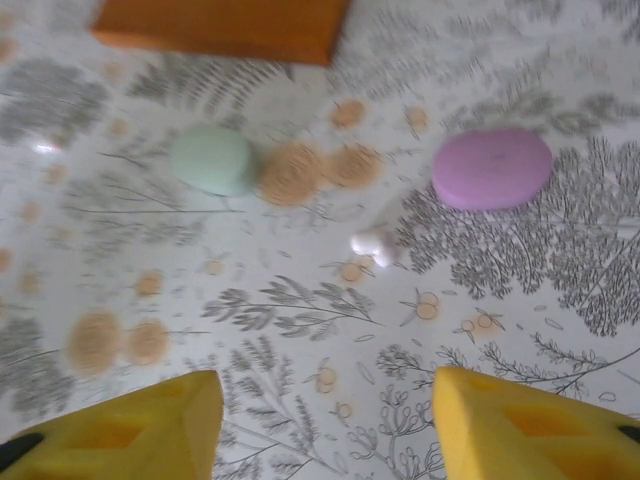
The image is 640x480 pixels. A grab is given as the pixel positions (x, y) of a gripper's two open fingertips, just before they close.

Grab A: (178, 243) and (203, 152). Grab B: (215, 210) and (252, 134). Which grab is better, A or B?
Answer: B

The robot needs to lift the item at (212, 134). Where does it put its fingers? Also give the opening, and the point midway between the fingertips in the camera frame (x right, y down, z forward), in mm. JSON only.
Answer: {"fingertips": [[202, 209], [238, 126]], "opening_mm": 63, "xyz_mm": [-69, -49, 265]}

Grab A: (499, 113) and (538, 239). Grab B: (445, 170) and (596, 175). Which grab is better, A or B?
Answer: A

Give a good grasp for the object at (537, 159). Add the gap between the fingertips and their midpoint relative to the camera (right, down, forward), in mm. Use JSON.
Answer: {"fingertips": [[480, 128], [490, 230]], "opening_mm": 63, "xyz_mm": [92, -35, 220]}

